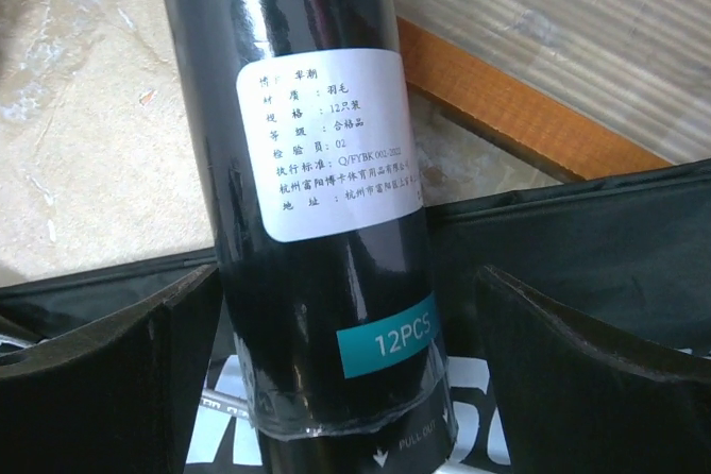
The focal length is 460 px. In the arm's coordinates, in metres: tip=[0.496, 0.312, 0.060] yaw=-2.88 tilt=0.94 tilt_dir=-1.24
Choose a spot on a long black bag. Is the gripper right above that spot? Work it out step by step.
Long black bag: pixel (657, 248)
Spot straight below the gripper: (346, 273)
Offset right in the picture ≈ 0.102 m
Offset up in the picture ≈ 0.009 m
Picture right, in the arm's axes = (cos(yaw), sin(yaw)) = (cos(-2.88), sin(-2.88)) = (-0.966, -0.259)
Picture up, in the arm's axes = (-sin(yaw), cos(yaw)) = (0.259, -0.966)
Move = offset right * picture right + offset up * picture up = 0.102 * (-0.966, -0.259) + 0.009 * (0.259, -0.966) = (-0.096, -0.035) m
Target = tip + move = (0.496, 0.312) + (-0.096, -0.035) = (0.400, 0.277) m
Length of the move = sqrt((-0.096)^2 + (-0.035)^2) = 0.102 m
Lined up (within 0.02 m)? 0.102 >= 0.02, so no
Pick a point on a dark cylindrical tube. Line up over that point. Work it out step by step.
Dark cylindrical tube: pixel (285, 27)
Spot straight below the gripper: (346, 273)
Offset right in the picture ≈ -0.010 m
Offset up in the picture ≈ 0.062 m
Picture right, in the arm's axes = (cos(yaw), sin(yaw)) = (cos(-2.88), sin(-2.88)) = (-0.966, -0.259)
Picture up, in the arm's axes = (-sin(yaw), cos(yaw)) = (0.259, -0.966)
Move = offset right * picture right + offset up * picture up = -0.010 * (-0.966, -0.259) + 0.062 * (0.259, -0.966) = (0.026, -0.057) m
Target = tip + move = (0.496, 0.312) + (0.026, -0.057) = (0.522, 0.255) m
Length of the move = sqrt(0.026^2 + (-0.057)^2) = 0.063 m
Lined up before the move (within 0.02 m)? 0.063 >= 0.02, so no
